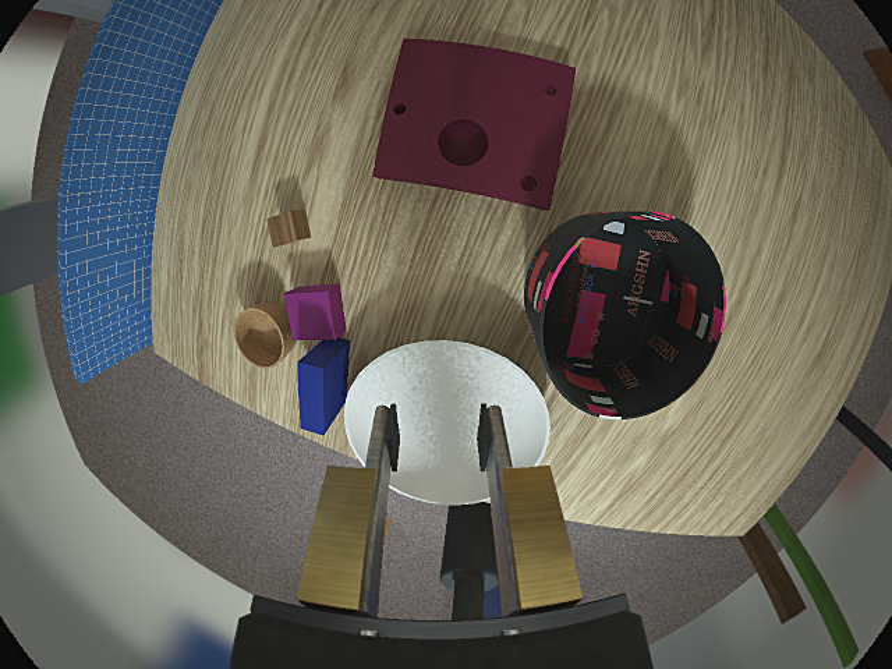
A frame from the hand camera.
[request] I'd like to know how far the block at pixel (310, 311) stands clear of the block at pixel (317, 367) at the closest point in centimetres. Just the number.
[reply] 0.5
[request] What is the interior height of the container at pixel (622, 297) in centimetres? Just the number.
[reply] 7.6
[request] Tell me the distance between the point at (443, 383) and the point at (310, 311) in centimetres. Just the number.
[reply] 13.0
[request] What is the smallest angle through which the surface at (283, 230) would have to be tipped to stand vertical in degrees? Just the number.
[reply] 90
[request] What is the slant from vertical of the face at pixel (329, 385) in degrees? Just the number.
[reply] 1
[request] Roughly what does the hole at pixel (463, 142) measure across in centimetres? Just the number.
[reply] 3.6
